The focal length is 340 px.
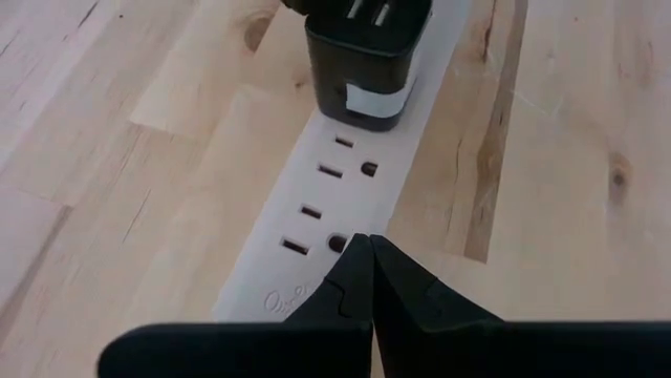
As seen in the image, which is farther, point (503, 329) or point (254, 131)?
point (254, 131)

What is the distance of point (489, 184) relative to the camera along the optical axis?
0.154 m

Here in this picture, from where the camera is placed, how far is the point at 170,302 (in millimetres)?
134

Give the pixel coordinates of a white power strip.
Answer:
(336, 200)

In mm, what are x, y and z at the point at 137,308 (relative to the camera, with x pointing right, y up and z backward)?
(-79, -46, -133)

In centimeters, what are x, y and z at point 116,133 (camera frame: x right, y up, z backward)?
(-10.3, 2.7, -15.6)

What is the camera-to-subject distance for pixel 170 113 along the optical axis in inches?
6.30

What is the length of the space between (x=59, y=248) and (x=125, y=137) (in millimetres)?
54

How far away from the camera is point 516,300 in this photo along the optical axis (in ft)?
0.437

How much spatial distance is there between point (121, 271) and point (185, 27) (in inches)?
4.76

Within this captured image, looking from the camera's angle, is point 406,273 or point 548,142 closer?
point 406,273

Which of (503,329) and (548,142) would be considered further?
(548,142)

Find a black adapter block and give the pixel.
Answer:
[366,63]

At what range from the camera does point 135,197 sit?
14.8cm

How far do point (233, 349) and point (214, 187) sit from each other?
12.6 cm

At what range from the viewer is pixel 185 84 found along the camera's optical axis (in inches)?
6.47

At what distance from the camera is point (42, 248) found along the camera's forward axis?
14.0 centimetres

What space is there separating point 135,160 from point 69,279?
55 millimetres

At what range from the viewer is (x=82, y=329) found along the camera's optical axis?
0.130 metres
